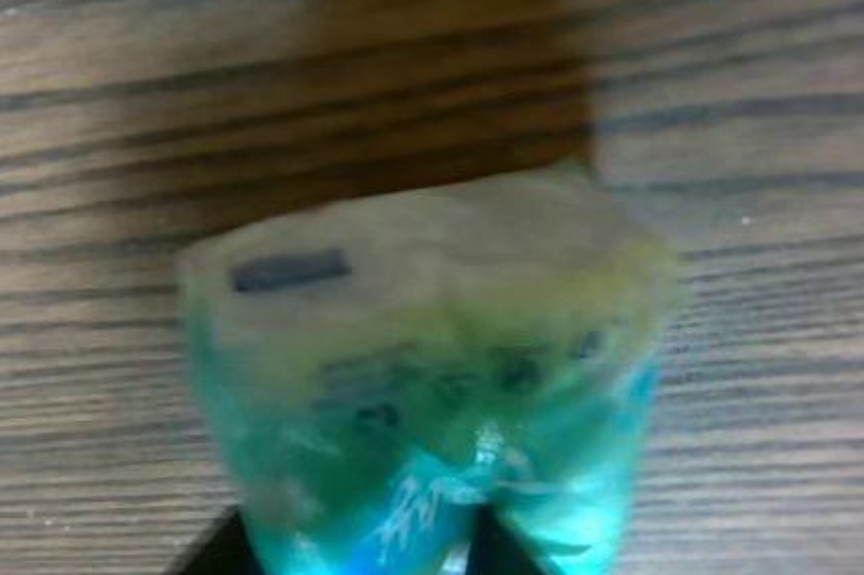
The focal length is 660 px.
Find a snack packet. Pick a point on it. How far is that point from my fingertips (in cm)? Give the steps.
Where the fingertips would meet: at (347, 542), depth ~ 9.5 cm
Snack packet: at (421, 324), depth ~ 7.4 cm
Forward = object depth - fingertip depth = 7.4 - 9.5 = -2.1 cm
Right of the fingertips ~ 0.9 cm
Down from the fingertips ~ -3.2 cm
Total distance = sqrt(forward**2 + right**2 + down**2) = sqrt((-2.1)**2 + 0.9**2 + (-3.2)**2) = 3.9 cm
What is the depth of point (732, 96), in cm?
7.6
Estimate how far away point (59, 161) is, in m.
0.09
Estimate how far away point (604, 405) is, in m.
0.08
